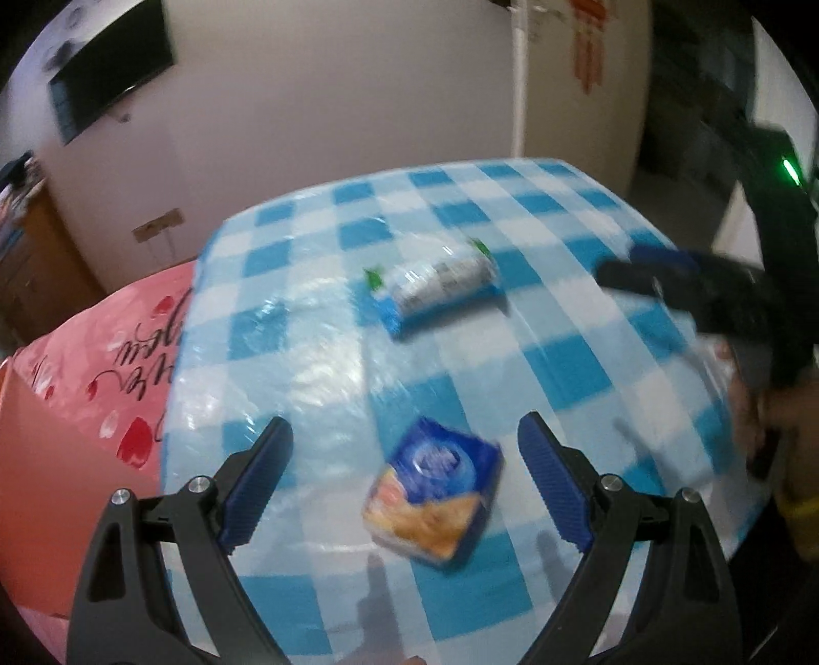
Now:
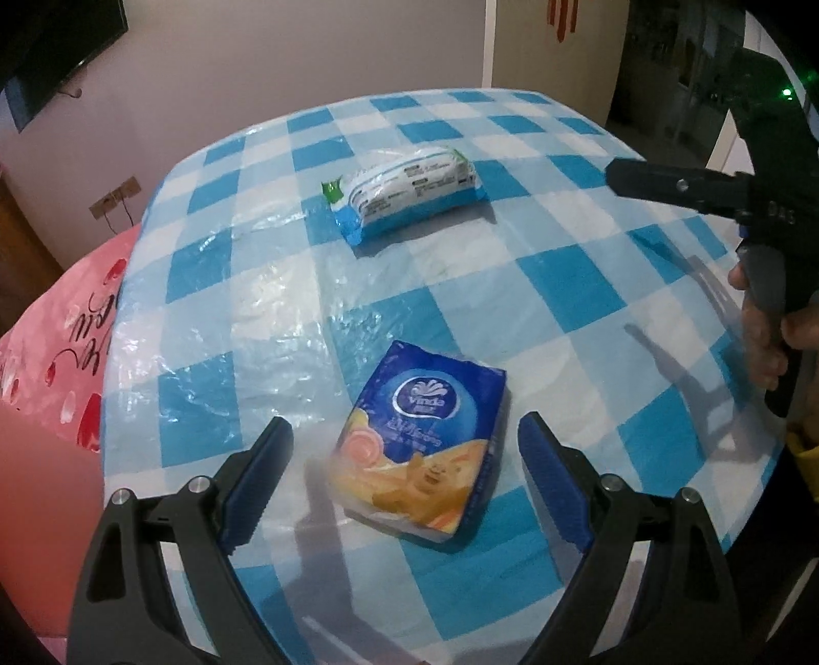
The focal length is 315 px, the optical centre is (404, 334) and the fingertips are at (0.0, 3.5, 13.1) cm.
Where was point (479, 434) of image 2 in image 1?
[476, 490]
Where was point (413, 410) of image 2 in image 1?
[429, 470]
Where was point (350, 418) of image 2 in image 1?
[382, 471]
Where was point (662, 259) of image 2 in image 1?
[658, 340]
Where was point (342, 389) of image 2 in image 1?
[377, 450]
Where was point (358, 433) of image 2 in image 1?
[387, 483]
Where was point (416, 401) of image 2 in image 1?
[432, 464]
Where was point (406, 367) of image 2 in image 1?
[427, 438]
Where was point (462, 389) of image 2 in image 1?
[467, 457]
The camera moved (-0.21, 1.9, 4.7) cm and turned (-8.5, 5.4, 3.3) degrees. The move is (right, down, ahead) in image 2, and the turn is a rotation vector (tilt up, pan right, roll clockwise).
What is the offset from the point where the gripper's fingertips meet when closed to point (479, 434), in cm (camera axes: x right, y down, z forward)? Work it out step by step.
Match in image 1: (476, 490)
Lens distortion: too large to triangulate
Depth ≈ 11.5 cm
Right of the camera ≈ 2.9 cm
Down from the camera ≈ 3.9 cm
From the fingertips = (right, down, depth) - fingertips = (2.9, 3.9, 11.5) - (0.0, 3.5, 13.1) = (2.9, 0.4, -1.6) cm
Between the fingers? maybe
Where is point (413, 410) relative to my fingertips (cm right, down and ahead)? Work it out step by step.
Match in image 1: (429, 470)
Lens distortion: small
With the camera's turn undone = (429, 470) rotated by (8.5, -5.4, -3.3) degrees = (405, 416)
Shift in x = 405 - 413 = -8 px, too small to triangulate
Depth ≈ 12.1 cm
Right of the camera = (x - centre x) · depth / focal length = (413 - 404) · 12.1 / 315 = 0.3 cm
Down from the camera = (y - centre y) · depth / focal length = (410 - 334) · 12.1 / 315 = 2.9 cm
From the fingertips = (right, down, depth) - fingertips = (0.3, 2.9, 12.1) - (0.0, 3.5, 13.1) = (0.3, -0.6, -1.0) cm
Between the fingers? yes
